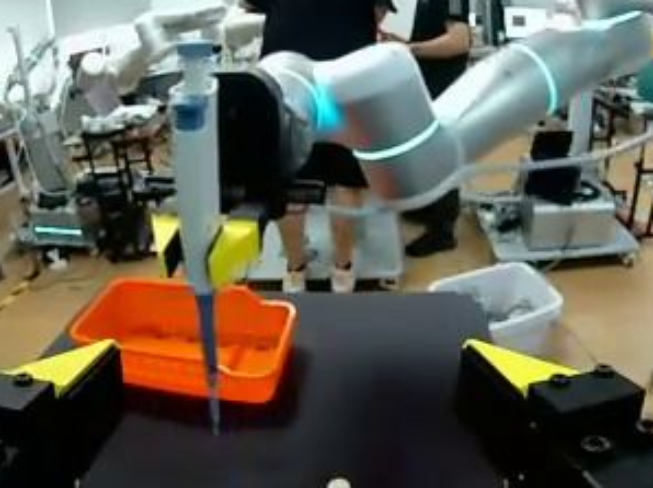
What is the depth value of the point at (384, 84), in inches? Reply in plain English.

The distance from the camera to the point at (384, 84) is 16.9 in.

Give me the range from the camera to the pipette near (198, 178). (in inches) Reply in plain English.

From the lens, the pipette near (198, 178) is about 8.9 in away.

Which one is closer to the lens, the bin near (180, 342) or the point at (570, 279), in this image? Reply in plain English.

Looking at the bin near (180, 342) and the point at (570, 279), the camera sits closer to the bin near (180, 342).

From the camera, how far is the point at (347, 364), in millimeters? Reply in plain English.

The camera is separated from the point at (347, 364) by 630 mm.

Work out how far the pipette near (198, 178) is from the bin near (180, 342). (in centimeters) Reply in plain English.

The segment joining the pipette near (198, 178) and the bin near (180, 342) has a length of 52.1 cm.

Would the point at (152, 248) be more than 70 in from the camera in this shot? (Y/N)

Y.

